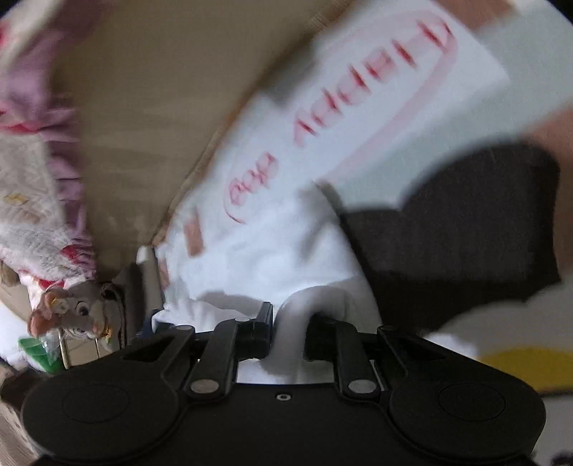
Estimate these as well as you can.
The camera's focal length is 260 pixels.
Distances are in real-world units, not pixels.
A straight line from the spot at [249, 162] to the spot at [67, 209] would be 36.9cm long.
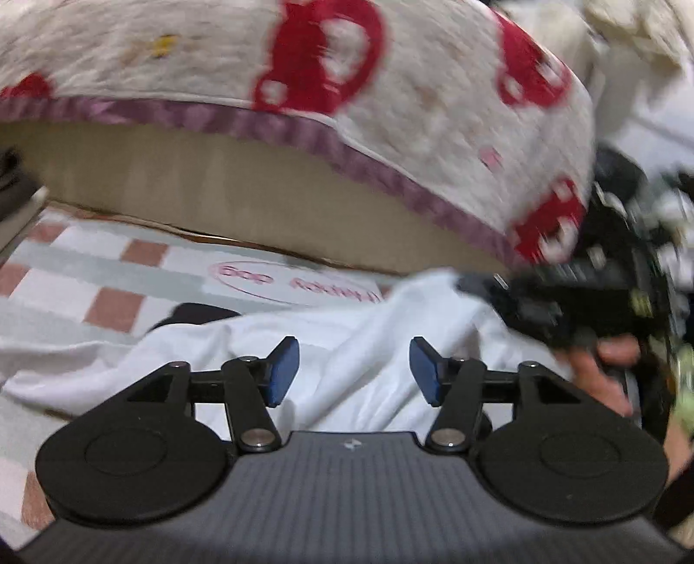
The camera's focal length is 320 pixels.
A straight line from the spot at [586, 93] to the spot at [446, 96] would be 37.6cm long.
